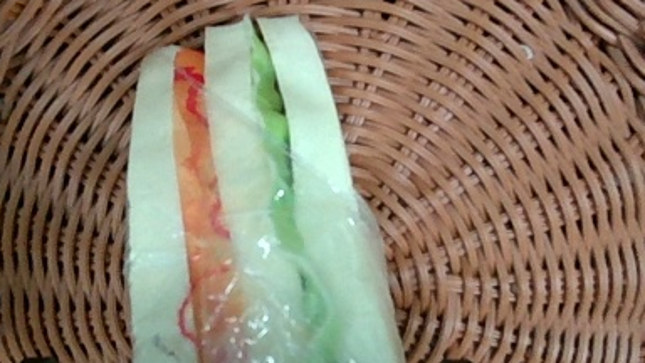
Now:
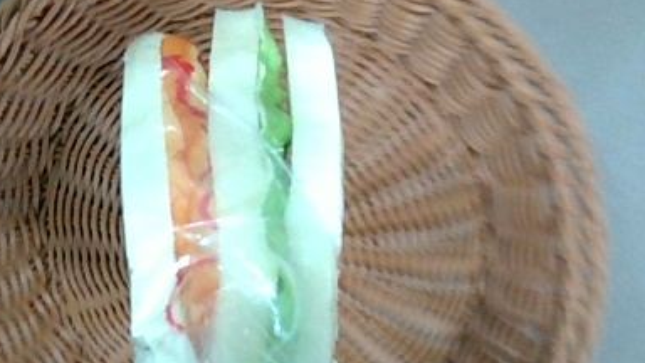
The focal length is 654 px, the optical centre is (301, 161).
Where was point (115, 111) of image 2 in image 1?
[92, 69]
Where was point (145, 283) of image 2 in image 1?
moved
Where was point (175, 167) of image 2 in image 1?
moved
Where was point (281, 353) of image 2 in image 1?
moved
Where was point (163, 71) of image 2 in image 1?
moved
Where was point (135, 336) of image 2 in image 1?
moved
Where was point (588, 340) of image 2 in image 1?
out of view
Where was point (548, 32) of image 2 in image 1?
out of view
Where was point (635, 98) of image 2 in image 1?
out of view
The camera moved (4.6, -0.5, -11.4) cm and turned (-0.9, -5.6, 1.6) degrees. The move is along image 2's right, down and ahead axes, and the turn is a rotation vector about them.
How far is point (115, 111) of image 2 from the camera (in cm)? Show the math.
Match in image 1: (92, 69)
Lens distortion: small
Without the rotation = (92, 69) rotated by (0.9, 5.6, -1.6) degrees = (158, 66)
Shift in y = 66 − 111 = -45 px
Pixels from centre = 66 − 161 = -95 px
Depth = (focal length × move down − pixels from centre × move ahead) ÷ shift = (654 × (-0.5) − (-95) × (-11.4)) ÷ (-45) = (-327 − 1083) ÷ (-45) = -1410 ÷ (-45) = 31.3 cm
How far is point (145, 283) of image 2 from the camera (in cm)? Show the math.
Match in image 1: it moved, so can't triangulate
Estimated depth ≈ 12.2 cm
